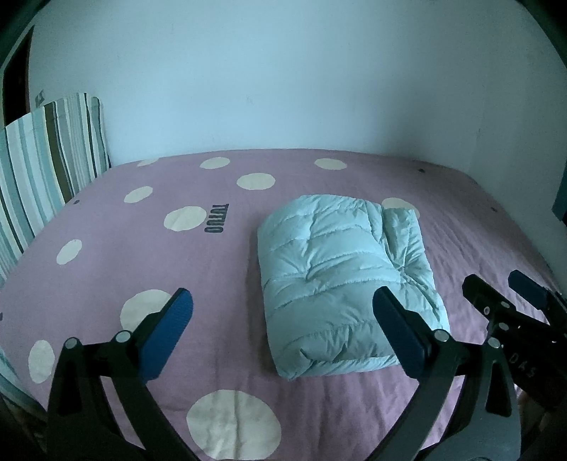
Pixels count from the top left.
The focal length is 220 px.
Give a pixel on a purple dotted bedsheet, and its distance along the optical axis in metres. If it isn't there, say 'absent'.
(106, 255), 0.36 meters
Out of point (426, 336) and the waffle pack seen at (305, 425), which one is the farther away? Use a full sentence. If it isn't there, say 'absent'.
absent
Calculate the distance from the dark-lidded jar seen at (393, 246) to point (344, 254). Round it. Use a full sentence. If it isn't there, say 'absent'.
absent
